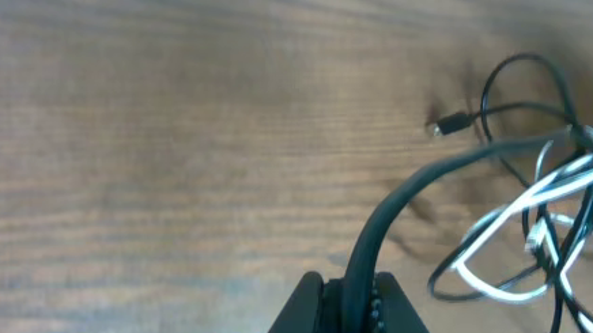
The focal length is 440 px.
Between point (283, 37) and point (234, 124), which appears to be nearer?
point (234, 124)

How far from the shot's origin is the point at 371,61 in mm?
377

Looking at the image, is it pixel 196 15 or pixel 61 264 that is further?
pixel 196 15

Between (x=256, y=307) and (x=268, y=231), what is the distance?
0.052m

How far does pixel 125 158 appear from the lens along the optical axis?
0.316 metres

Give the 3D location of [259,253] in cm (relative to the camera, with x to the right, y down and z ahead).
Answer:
(-2.5, 6.1, 32.4)

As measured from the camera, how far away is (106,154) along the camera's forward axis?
313mm

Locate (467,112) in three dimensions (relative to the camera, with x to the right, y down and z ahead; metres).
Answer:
(0.158, -0.050, 0.390)

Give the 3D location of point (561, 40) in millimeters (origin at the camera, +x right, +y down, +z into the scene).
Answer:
(286, -136, 439)

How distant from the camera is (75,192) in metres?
0.305

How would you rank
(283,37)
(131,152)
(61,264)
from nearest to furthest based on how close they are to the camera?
1. (61,264)
2. (131,152)
3. (283,37)

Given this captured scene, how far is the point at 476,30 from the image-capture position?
0.412 metres

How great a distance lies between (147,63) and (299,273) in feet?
0.619

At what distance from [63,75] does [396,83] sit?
25.3 centimetres

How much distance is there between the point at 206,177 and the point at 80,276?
9.7 cm

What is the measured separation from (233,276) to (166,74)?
0.153m

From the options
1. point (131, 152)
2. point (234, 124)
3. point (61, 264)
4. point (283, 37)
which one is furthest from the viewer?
point (283, 37)

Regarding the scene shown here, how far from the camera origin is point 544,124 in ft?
1.345

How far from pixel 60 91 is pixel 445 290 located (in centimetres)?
31.9

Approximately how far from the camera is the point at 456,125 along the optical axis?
38.1 centimetres

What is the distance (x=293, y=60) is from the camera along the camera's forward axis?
1.178 ft

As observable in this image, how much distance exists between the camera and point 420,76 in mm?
386

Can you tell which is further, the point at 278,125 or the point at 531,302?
the point at 531,302
